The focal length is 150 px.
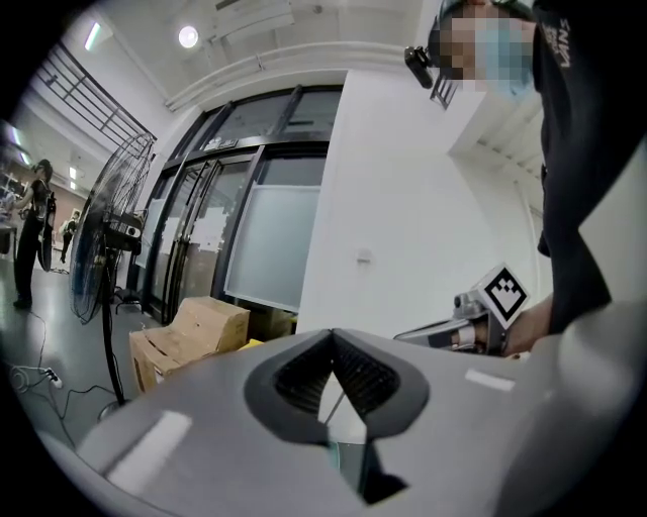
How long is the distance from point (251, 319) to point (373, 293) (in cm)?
135.9

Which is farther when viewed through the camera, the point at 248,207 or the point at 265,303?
the point at 248,207

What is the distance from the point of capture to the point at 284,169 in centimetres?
166.9

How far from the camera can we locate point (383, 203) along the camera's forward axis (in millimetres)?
1043

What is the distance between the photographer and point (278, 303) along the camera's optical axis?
1.339m

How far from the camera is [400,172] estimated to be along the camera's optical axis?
3.547 ft

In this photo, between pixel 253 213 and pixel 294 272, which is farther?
pixel 253 213

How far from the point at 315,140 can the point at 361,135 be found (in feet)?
1.911

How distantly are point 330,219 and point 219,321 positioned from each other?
3.341ft

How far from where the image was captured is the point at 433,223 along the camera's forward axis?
3.242 feet

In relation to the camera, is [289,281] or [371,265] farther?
[289,281]

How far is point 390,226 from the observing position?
3.312ft

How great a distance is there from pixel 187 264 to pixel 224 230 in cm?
70.0

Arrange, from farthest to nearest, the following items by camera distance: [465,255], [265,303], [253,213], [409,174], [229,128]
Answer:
[229,128]
[253,213]
[265,303]
[409,174]
[465,255]

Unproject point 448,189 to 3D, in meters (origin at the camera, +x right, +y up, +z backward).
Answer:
(1.029, 0.585, -1.029)

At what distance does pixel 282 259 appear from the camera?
140.2cm

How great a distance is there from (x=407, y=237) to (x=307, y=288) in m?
0.761

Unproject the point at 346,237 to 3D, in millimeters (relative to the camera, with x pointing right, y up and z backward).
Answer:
(132, 138, -1019)

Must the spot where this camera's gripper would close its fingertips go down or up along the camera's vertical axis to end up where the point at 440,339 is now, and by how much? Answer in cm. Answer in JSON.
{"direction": "down", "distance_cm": 4.5}

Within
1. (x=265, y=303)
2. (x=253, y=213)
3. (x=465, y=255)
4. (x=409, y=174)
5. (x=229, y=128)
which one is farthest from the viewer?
(x=229, y=128)

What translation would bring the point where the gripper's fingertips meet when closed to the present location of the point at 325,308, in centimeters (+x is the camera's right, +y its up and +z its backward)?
(-1.8, -26.6, -83.2)

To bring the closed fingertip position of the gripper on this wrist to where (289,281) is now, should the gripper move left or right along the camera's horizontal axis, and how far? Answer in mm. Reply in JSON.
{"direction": "left", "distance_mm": 344}

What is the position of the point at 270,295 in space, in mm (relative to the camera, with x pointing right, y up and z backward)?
(-525, -348, -1360)

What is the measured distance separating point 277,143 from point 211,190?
1056 millimetres

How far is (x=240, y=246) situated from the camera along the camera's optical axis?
147.4cm

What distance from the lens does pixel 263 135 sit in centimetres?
161.1

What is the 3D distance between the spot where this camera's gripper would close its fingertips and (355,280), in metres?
0.877
